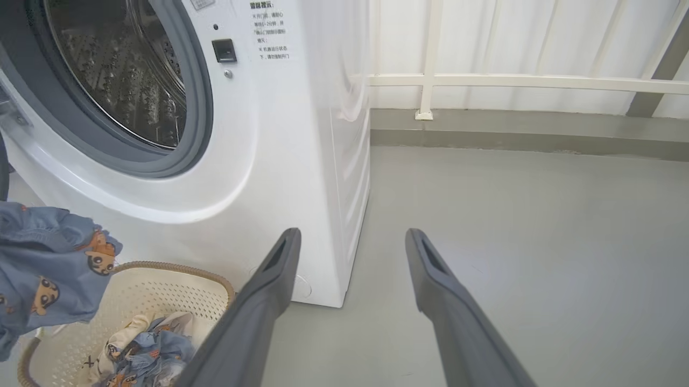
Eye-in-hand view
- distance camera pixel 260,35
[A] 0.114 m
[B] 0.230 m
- [B]
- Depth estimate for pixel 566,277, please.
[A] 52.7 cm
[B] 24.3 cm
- [A]
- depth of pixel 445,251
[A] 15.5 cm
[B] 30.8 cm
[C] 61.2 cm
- [C]
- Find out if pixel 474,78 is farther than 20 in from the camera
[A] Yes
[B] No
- [A]
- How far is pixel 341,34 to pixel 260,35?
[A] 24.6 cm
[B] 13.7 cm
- [B]
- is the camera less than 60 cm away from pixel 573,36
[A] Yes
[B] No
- [B]
